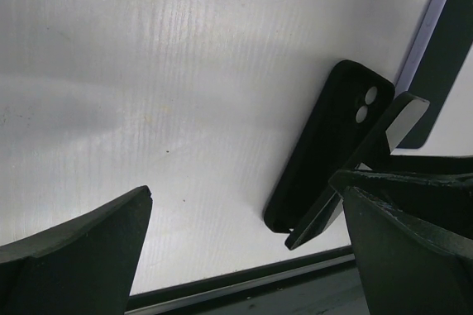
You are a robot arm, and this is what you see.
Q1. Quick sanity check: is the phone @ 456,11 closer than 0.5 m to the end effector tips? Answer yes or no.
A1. yes

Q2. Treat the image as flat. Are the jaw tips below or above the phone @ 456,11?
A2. below

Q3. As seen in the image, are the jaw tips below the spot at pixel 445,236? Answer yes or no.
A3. no

